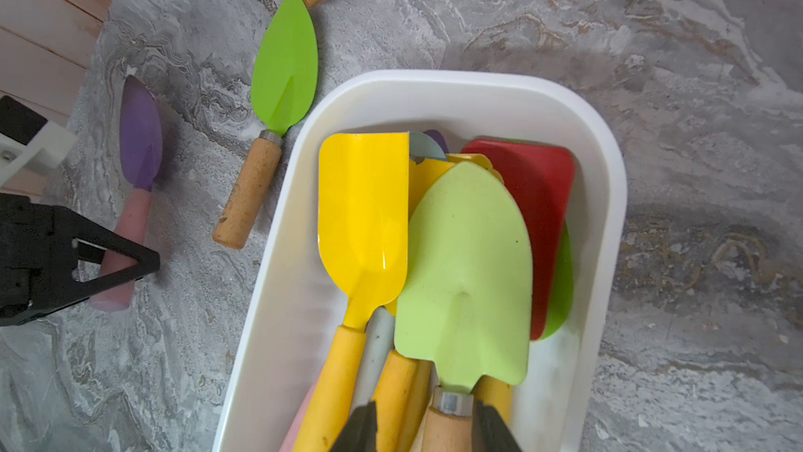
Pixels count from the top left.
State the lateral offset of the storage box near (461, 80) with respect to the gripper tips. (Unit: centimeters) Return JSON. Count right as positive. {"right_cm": 1.4}
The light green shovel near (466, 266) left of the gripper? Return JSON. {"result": false}
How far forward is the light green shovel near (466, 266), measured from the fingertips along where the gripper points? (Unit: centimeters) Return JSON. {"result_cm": 7.7}
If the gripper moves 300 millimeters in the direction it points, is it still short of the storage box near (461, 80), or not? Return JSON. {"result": false}
